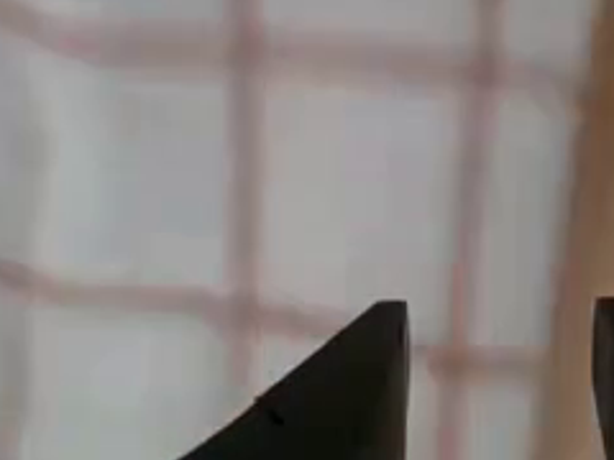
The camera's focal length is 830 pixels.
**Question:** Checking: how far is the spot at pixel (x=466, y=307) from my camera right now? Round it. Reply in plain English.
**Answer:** The camera is separated from the spot at pixel (x=466, y=307) by 8 in.

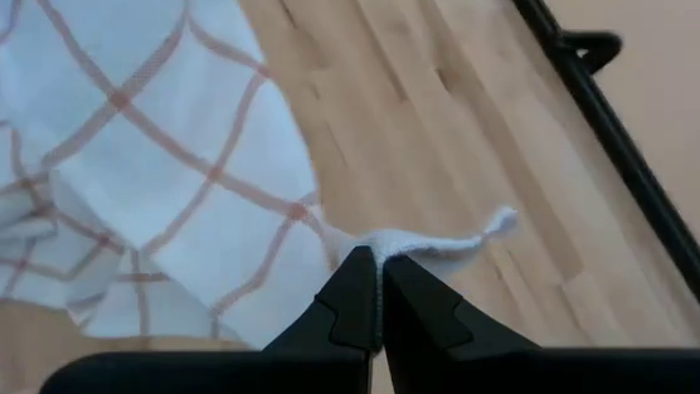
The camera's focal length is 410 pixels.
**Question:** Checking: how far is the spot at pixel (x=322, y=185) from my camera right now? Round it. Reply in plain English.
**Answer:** The camera is separated from the spot at pixel (x=322, y=185) by 15 in.

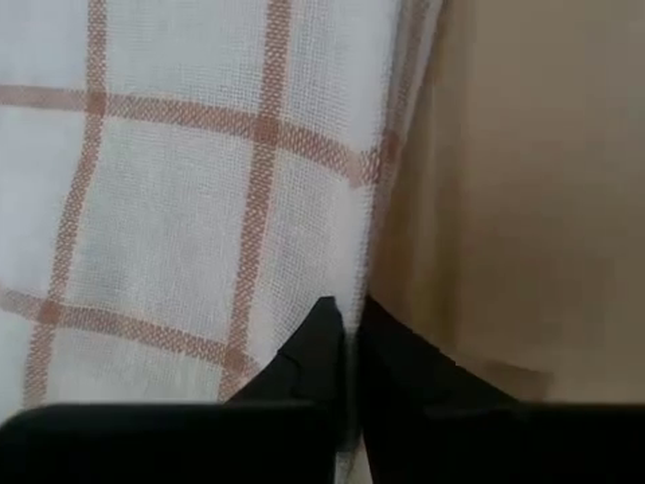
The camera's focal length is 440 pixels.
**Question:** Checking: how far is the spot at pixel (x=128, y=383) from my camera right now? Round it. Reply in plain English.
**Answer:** The camera is separated from the spot at pixel (x=128, y=383) by 5 in.

